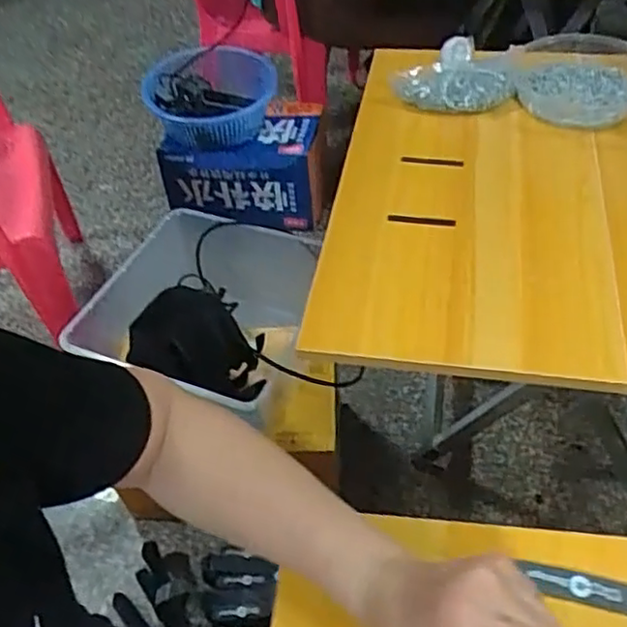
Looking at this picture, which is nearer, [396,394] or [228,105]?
[396,394]

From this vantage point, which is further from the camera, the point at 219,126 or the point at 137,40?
the point at 137,40

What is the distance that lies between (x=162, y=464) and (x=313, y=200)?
1068 mm

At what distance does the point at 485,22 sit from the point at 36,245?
1151 mm

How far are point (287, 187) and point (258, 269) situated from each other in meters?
0.422

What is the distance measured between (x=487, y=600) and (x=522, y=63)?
34.12 inches

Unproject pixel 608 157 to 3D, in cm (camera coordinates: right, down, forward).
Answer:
(38.5, -20.4, 87.4)

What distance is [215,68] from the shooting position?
148.4cm

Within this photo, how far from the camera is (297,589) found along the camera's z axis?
1.409ft

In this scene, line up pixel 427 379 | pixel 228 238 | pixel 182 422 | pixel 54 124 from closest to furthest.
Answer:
pixel 182 422 < pixel 228 238 < pixel 427 379 < pixel 54 124

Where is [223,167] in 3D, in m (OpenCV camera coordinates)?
(-0.195, -0.314, 1.443)

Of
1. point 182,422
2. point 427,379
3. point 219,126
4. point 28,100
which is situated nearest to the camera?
point 182,422

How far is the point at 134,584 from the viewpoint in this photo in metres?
1.054

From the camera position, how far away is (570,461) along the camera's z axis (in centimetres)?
115.2

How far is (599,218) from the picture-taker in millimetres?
850

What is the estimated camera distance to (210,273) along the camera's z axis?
1.102 meters

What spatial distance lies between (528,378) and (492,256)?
16.32 inches

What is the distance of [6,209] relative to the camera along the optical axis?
105.8 cm

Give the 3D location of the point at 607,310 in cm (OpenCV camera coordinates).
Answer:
(40.4, -0.5, 92.2)

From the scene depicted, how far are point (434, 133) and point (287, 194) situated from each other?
0.597 meters

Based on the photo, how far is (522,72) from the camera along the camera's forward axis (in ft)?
3.174

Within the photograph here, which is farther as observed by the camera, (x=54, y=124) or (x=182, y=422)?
(x=54, y=124)

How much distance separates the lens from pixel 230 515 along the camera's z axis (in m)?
0.432
